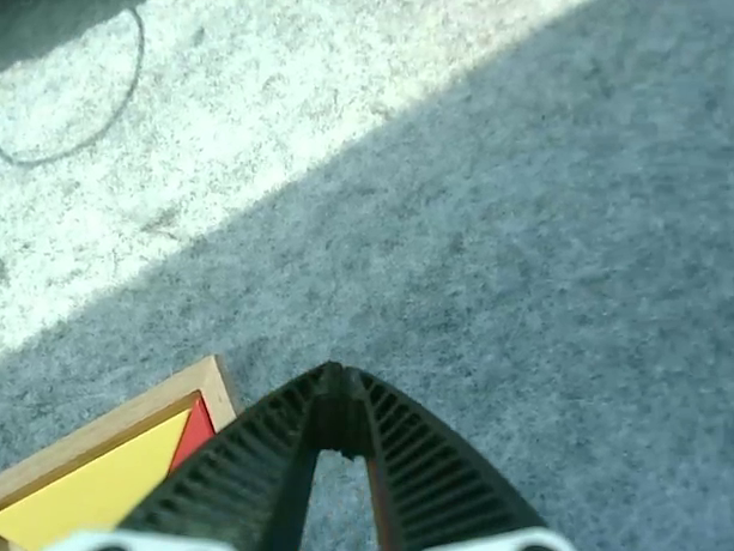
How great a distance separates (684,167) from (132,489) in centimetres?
21.1

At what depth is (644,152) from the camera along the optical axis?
0.563ft

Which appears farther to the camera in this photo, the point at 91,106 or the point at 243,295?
the point at 91,106

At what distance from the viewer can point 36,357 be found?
8.83 inches

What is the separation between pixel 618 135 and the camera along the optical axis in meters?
0.17

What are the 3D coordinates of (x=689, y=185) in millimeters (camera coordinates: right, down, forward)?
(99, -28, 165)

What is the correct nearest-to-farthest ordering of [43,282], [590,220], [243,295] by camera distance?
[590,220] → [243,295] → [43,282]

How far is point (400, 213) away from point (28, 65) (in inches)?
8.09

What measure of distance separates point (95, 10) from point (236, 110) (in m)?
0.10

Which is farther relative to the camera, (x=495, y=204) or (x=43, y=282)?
(x=43, y=282)

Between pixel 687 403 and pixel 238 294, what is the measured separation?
15.2cm

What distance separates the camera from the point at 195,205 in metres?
0.22

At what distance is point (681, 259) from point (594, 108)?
5.7cm

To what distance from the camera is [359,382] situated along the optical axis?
12.5cm

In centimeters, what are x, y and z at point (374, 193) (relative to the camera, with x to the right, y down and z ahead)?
(0.3, -3.0, 19.6)

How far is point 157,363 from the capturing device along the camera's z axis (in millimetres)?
209

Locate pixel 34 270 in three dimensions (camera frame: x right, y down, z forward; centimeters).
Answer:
(-14.2, -0.2, 23.5)

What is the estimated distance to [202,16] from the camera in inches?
9.41

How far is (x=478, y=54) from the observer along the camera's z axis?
0.646 ft

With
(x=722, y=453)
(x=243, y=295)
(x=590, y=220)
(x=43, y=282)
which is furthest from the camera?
(x=43, y=282)

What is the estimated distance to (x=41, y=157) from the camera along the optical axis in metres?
0.25

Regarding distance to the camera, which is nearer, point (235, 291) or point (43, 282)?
point (235, 291)

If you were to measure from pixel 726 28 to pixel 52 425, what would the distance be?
0.28 m
